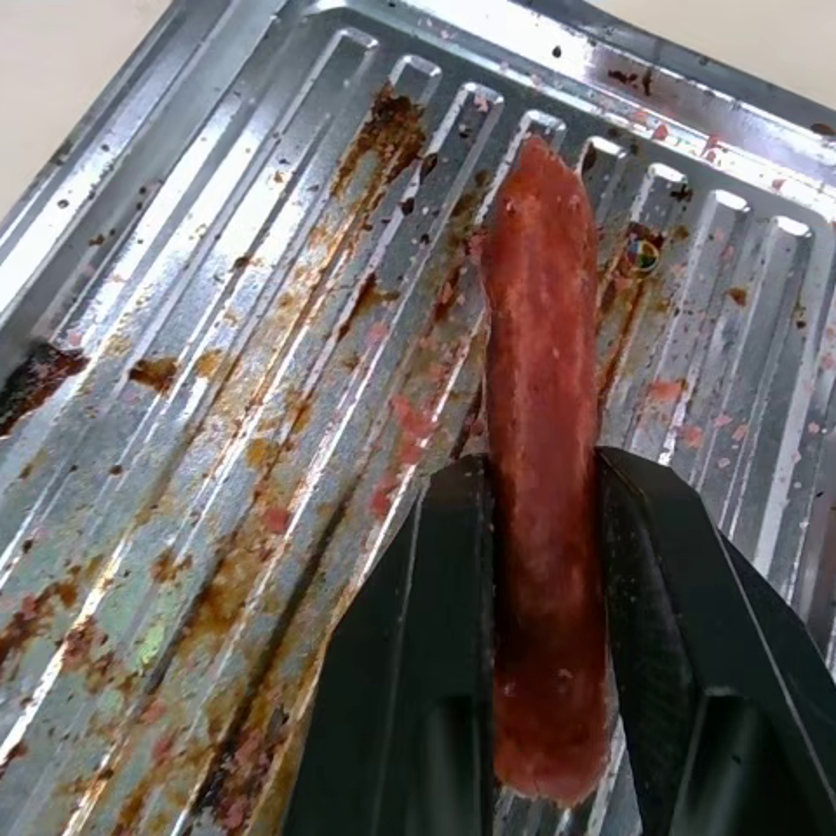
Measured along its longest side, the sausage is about 0.09 m.
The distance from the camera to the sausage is 0.09 m.
